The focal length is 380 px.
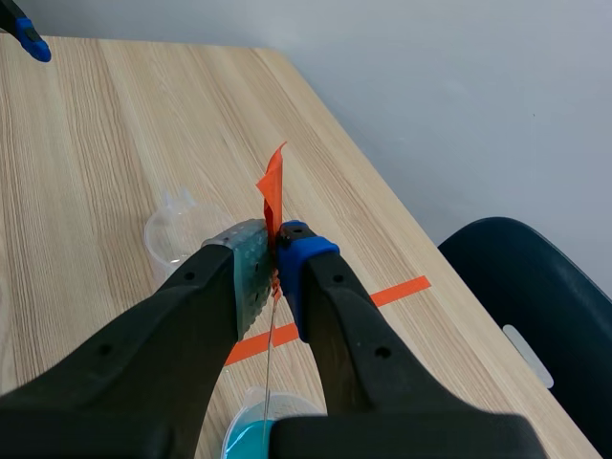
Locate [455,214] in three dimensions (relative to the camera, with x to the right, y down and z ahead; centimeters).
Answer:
(45.2, -4.0, 117.5)

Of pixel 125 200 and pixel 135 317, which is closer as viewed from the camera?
pixel 135 317

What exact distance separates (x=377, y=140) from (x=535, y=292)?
59.2 cm

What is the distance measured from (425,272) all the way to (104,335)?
21.80 inches

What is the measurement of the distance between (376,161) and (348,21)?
38.2 cm

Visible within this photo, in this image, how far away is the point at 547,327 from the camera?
1.823 ft

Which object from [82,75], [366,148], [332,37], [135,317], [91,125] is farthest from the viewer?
[366,148]

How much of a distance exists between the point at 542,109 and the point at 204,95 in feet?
2.553

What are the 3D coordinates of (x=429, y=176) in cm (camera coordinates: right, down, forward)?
(34.3, -14.8, 108.6)

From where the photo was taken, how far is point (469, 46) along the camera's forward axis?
2.683 feet

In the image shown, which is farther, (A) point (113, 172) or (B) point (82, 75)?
(B) point (82, 75)

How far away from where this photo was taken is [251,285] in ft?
0.383

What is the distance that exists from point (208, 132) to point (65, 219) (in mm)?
266

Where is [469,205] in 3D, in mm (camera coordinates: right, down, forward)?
(483, -68, 1139)

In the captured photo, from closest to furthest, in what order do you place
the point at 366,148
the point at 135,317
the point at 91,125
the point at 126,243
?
the point at 135,317 < the point at 126,243 < the point at 91,125 < the point at 366,148

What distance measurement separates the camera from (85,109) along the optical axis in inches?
22.65

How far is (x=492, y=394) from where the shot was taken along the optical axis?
18.71 inches

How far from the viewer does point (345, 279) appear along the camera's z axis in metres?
0.091

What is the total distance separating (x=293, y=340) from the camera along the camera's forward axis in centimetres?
43.8

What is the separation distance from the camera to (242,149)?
0.626 meters

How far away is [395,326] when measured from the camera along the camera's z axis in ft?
1.628

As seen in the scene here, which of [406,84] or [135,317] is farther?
[406,84]

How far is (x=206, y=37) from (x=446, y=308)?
0.801 meters
